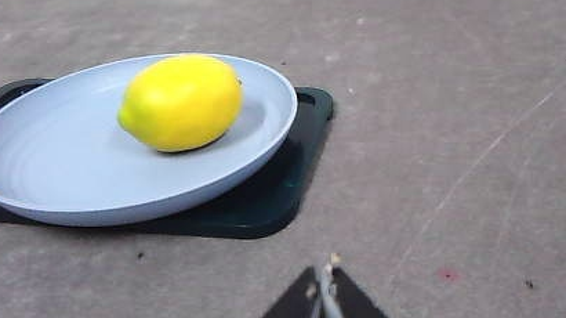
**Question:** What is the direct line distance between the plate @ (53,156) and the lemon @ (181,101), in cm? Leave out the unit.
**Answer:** 10.2

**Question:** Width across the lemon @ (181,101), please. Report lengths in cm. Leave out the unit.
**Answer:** 7.0

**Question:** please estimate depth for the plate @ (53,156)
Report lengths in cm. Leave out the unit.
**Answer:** 39.7

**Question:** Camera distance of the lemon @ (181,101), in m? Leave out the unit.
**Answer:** 0.360

